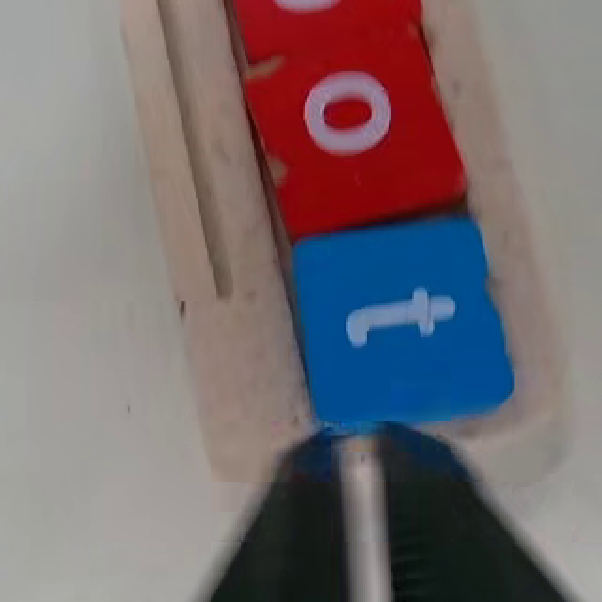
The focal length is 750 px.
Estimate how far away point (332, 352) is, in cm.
11.6
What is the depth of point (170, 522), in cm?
13.4
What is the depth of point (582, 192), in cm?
13.5
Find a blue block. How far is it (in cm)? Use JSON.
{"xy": [403, 345], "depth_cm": 11.6}
